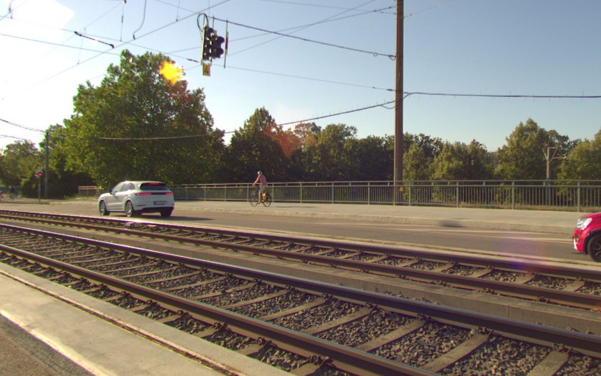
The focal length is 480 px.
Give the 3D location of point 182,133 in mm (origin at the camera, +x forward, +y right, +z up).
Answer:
(45916, -11055, 4999)

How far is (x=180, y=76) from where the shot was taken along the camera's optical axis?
5044cm

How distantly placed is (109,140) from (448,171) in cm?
3942

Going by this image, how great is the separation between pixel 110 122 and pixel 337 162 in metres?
30.0

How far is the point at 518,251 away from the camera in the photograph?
10.2 metres

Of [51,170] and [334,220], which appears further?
[51,170]

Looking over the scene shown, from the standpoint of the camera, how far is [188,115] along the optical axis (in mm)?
48032

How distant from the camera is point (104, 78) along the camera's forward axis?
49575 millimetres

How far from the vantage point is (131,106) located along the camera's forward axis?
152ft

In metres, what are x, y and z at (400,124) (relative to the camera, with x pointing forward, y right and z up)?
(24.11, 5.17, 3.18)

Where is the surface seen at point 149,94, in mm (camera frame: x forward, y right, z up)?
(46468, -14221, 8681)

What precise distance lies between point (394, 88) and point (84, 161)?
3528cm

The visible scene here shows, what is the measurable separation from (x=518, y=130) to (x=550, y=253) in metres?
57.7

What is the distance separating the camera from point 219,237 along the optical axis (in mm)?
12438

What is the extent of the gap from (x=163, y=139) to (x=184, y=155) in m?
6.57

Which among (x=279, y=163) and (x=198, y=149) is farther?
(x=279, y=163)

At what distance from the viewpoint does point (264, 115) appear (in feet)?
213

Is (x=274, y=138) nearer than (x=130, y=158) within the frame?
No

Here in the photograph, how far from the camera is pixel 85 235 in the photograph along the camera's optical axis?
41.2 ft

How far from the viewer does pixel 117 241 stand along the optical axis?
11343mm

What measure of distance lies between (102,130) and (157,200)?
2844cm

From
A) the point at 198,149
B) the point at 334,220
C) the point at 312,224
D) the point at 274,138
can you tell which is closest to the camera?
the point at 312,224

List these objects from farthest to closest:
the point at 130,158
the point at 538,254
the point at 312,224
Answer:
the point at 130,158, the point at 312,224, the point at 538,254
